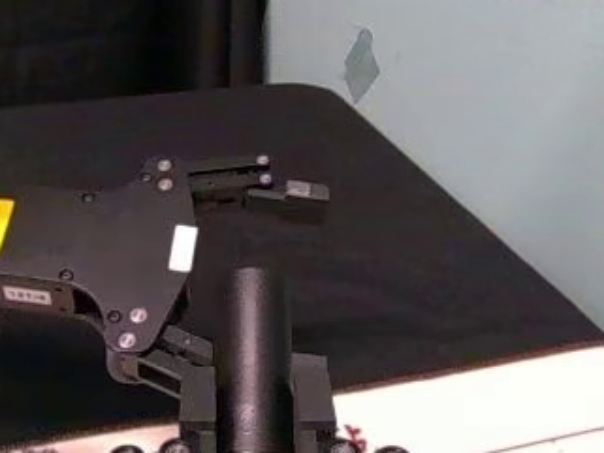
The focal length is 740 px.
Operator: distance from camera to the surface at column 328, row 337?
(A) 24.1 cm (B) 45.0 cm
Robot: B
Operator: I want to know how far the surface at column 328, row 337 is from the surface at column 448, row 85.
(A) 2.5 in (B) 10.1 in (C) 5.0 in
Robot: B
